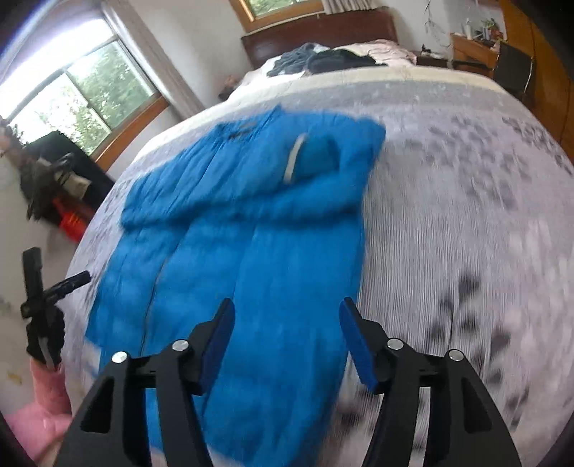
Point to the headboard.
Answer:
[319, 32]

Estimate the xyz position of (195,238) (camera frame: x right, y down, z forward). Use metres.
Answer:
(-0.115, -0.007, 0.259)

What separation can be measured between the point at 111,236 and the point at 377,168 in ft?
2.03

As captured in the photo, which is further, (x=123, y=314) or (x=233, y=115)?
(x=233, y=115)

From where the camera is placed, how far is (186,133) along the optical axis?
2.020ft

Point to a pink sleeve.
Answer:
(47, 387)

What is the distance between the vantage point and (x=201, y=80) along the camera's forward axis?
201.0cm

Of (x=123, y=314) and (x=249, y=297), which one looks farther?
(x=123, y=314)

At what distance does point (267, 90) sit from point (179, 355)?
2.394ft

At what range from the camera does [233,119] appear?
1.643ft

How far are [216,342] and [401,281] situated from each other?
6.04 inches

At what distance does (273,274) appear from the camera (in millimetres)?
198

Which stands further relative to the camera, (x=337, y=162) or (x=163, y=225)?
(x=163, y=225)

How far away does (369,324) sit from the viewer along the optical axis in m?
0.09

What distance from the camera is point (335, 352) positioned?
0.15 m

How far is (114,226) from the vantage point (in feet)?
1.54

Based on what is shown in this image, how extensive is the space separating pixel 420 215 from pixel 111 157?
2.03m

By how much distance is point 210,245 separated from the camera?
0.24m

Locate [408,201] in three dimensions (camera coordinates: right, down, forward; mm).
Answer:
(128, -45, 204)
